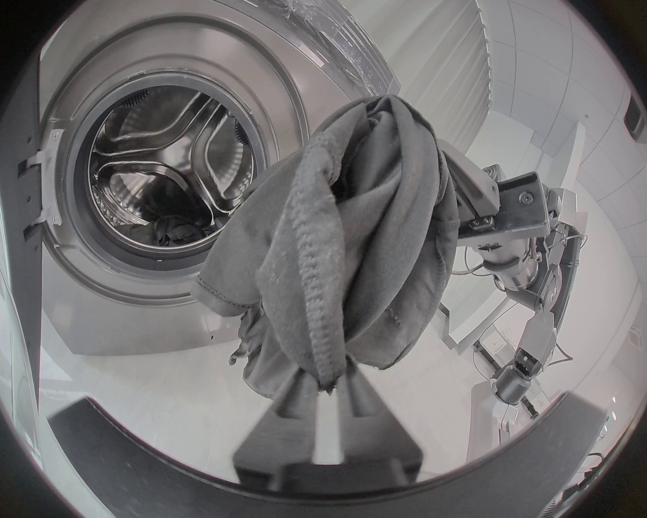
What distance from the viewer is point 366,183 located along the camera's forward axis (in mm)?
68

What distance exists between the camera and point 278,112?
0.646ft

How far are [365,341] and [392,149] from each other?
0.346 ft

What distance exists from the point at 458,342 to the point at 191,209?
2.094 meters

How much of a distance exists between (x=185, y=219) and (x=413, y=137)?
1.841 feet

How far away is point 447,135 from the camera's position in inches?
46.03

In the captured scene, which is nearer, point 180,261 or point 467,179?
point 467,179

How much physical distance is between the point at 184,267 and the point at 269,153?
0.251 metres

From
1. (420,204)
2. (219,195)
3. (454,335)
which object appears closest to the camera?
(420,204)

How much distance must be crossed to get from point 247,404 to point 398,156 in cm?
60.7

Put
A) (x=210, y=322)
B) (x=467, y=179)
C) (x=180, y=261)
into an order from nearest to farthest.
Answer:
(x=467, y=179) < (x=180, y=261) < (x=210, y=322)

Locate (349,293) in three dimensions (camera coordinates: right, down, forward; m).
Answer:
(0.012, 0.016, 0.080)

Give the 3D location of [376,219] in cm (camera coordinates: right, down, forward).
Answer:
(2.1, -1.6, 6.7)

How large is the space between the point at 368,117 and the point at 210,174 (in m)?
0.524

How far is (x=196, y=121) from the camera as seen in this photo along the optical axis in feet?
0.991

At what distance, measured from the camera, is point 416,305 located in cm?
10.5

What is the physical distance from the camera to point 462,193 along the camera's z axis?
0.099 m

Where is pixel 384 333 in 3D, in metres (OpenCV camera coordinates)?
(0.040, 0.048, 0.105)

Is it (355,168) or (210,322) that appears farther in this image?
(210,322)

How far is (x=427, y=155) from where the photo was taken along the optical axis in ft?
0.210

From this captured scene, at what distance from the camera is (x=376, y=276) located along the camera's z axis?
7.3cm

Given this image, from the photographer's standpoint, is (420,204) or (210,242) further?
(210,242)

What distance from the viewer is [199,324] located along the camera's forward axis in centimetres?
36.5
